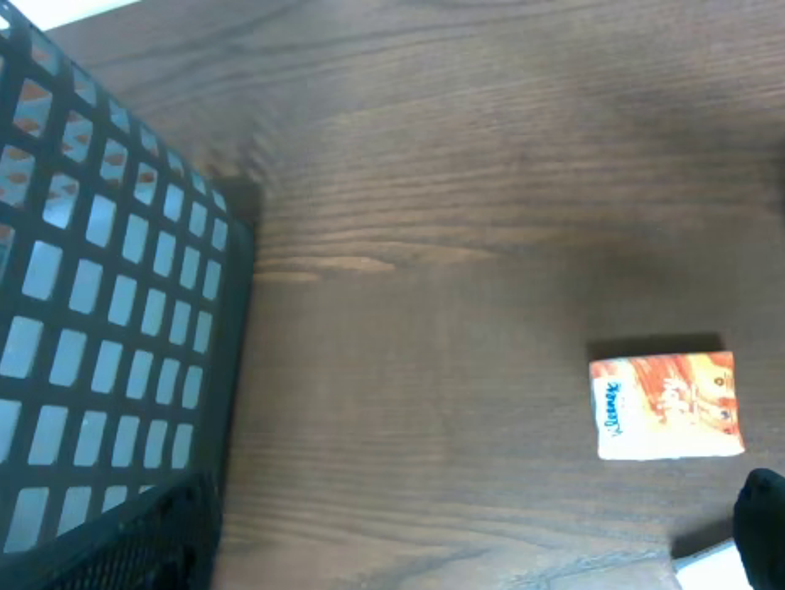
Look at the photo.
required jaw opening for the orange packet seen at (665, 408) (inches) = 3
